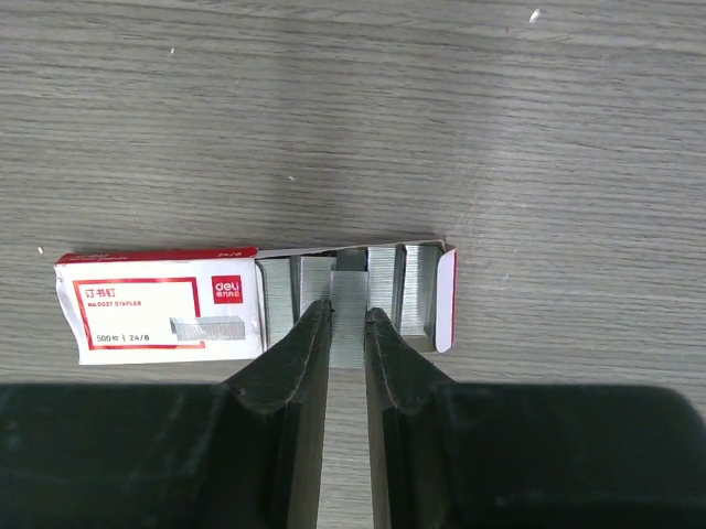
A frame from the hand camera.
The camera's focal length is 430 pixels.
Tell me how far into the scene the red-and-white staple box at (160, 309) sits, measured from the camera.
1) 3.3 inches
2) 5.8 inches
2) 5.8 inches
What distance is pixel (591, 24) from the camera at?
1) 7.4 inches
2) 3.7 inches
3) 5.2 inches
3) 5.2 inches
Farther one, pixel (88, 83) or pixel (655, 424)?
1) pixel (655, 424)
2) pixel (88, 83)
2) pixel (88, 83)
